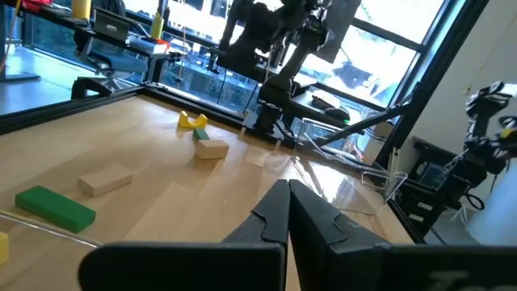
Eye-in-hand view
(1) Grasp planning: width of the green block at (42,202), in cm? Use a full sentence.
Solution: Measured across, the green block at (42,202) comes to 3.0 cm.
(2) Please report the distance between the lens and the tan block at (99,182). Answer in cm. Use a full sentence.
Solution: The depth of the tan block at (99,182) is 33.7 cm.
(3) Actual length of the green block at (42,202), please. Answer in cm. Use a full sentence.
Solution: At full length, the green block at (42,202) measures close to 8.1 cm.
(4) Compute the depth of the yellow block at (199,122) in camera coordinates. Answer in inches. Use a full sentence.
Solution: From the lens, the yellow block at (199,122) is about 25.8 in away.
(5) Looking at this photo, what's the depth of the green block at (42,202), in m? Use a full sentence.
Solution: The estimated depth of the green block at (42,202) from the camera is 0.279 m.
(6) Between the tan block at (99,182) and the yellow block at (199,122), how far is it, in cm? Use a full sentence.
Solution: The tan block at (99,182) lies at a distance from the yellow block at (199,122) of about 34.1 cm.
